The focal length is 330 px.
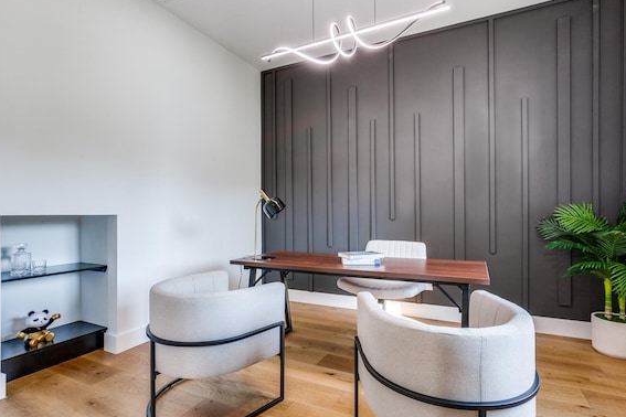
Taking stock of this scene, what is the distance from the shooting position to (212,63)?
353 centimetres

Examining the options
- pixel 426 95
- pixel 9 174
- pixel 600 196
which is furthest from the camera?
pixel 426 95

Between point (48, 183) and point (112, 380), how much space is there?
4.39 ft

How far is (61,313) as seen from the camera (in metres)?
2.70

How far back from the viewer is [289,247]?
13.2 ft

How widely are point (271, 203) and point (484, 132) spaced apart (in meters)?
2.07

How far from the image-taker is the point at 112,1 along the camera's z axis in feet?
8.53

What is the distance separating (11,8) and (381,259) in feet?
9.42

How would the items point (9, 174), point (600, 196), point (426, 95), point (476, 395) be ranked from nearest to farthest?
point (476, 395) → point (9, 174) → point (600, 196) → point (426, 95)

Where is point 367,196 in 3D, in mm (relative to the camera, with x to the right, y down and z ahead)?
(589, -125, 3556)

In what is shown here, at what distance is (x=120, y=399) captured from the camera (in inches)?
75.1

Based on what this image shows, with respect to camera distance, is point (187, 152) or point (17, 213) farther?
point (187, 152)

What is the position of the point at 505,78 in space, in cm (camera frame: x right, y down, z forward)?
(174, -117, 293)

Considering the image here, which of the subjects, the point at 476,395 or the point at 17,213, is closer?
the point at 476,395

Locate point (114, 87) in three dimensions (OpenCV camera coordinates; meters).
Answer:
(-1.53, -0.93, 2.61)

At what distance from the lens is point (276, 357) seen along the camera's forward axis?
7.97 ft

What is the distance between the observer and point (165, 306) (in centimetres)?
159

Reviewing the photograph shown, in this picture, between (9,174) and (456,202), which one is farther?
(456,202)

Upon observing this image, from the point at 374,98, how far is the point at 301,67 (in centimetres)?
102

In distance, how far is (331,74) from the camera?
12.4ft

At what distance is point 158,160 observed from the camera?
2.95 metres

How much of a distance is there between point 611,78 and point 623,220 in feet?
3.79

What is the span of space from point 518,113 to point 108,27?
3420 mm
